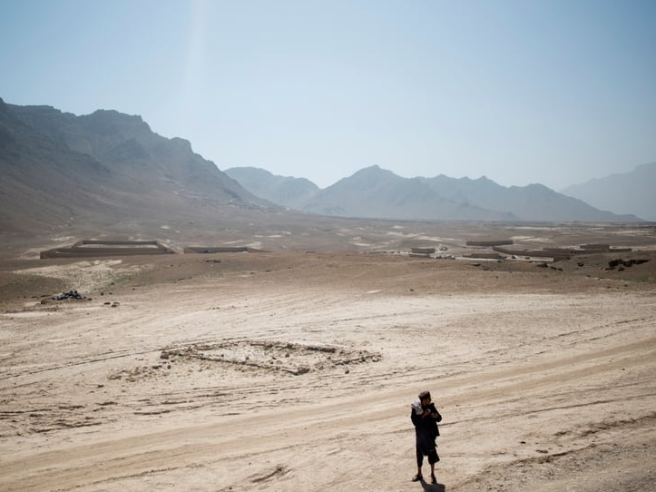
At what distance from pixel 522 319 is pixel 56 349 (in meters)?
19.1

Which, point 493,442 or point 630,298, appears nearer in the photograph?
point 493,442

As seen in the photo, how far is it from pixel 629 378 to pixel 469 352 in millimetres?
4559

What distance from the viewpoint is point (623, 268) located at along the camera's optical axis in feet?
122

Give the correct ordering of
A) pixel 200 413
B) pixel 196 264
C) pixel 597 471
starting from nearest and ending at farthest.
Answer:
pixel 597 471 → pixel 200 413 → pixel 196 264

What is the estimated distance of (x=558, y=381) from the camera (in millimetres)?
12231

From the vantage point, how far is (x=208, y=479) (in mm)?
7750

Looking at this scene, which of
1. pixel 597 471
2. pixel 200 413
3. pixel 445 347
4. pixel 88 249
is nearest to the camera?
pixel 597 471

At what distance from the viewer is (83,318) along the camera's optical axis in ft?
72.5

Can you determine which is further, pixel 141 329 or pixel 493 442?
pixel 141 329

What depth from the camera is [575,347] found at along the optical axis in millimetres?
15873

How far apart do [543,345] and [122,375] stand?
14.0 meters

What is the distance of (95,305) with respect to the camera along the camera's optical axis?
2553 centimetres

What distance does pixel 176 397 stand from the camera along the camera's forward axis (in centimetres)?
1187

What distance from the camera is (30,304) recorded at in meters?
25.7

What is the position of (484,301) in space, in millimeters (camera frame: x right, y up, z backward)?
(8261, -2967, -24870)

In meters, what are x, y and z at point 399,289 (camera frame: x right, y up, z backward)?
(4.51, -2.75, -29.43)

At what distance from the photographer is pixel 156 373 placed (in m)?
13.8

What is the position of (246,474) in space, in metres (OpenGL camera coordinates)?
(-1.43, -3.93, -7.88)

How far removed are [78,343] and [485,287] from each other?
2282 cm

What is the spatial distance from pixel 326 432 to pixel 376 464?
65.1 inches

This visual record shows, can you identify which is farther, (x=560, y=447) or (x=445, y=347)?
(x=445, y=347)

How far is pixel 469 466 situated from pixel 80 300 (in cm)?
2577
